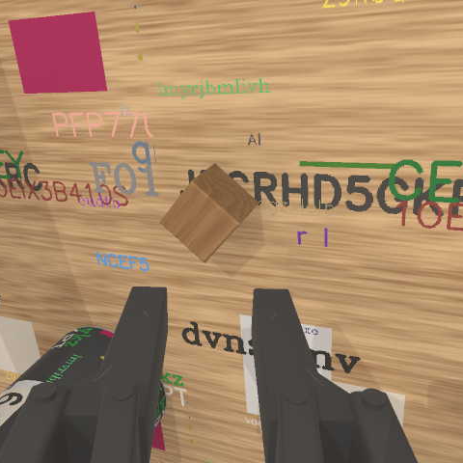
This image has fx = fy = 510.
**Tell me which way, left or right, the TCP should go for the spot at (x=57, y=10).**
The answer is left.

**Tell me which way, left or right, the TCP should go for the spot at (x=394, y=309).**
The answer is right.

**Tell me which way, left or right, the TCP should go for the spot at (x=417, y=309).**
The answer is right.

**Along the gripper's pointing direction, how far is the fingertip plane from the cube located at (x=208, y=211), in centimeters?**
Something like 4.4 cm.

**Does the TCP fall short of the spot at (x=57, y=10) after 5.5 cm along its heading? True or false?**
true

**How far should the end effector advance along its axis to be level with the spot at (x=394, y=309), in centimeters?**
Roughly 4.0 cm ahead of the tips.

